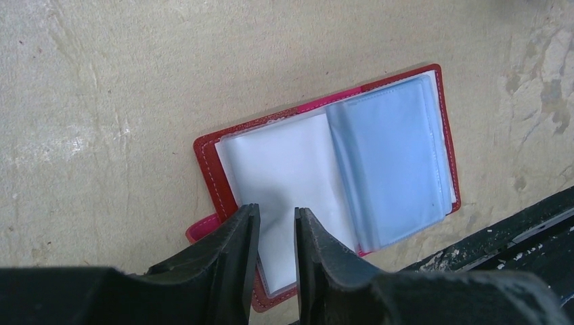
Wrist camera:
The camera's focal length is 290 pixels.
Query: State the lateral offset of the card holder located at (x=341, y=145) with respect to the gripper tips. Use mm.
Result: 36 mm right
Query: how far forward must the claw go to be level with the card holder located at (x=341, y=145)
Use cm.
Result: 3.7 cm
